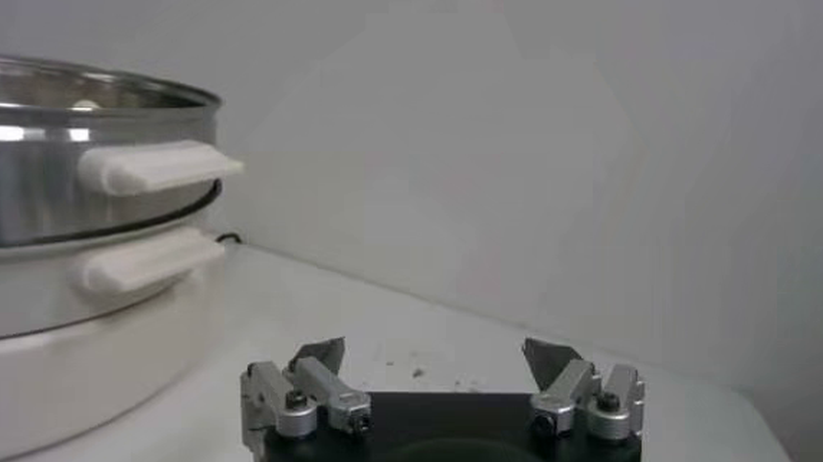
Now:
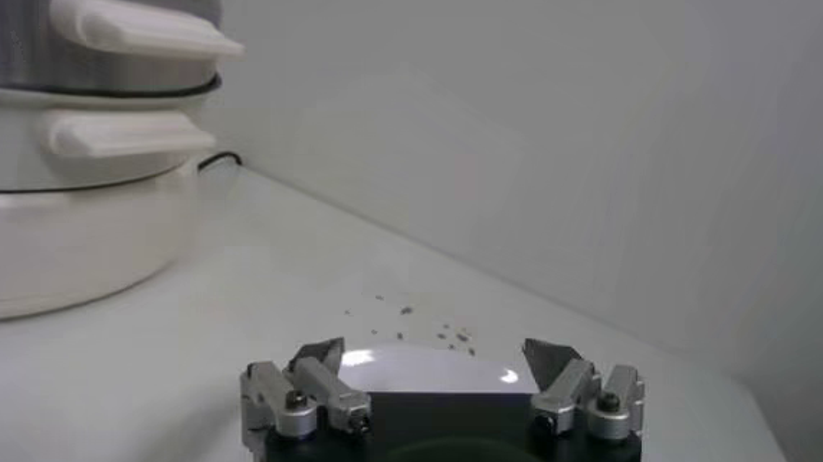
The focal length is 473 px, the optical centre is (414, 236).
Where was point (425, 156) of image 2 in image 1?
[415, 217]
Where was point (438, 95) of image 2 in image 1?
[420, 160]
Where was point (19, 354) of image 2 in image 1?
out of view
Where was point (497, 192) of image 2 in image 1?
[487, 243]
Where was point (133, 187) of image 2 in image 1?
[153, 302]
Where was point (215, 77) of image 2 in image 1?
[215, 181]
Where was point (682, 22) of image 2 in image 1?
[635, 75]
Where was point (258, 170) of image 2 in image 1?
[257, 246]
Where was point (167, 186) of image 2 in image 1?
[184, 293]
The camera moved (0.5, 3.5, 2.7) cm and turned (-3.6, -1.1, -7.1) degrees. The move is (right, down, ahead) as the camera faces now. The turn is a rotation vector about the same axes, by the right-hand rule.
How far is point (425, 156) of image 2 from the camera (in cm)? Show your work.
Match in image 1: (415, 217)
Lens distortion: small
With the camera's turn undone = (415, 217) rotated by (3.6, 1.1, 7.1) degrees = (428, 188)
Shift in y = 188 − 156 = 32 px
Pixels from centre = 188 − 236 = -48 px
Depth = (focal length × move down − pixels from centre × move ahead) / shift = (473 × 3.5 − (-48) × 2.7) / 32 = (1655.5 − (-129.6)) / 32 = 1785.1 / 32 = 55.8 cm
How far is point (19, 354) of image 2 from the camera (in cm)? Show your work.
Match in image 1: out of view, so can't triangulate
Estimated depth ≈ 27.4 cm
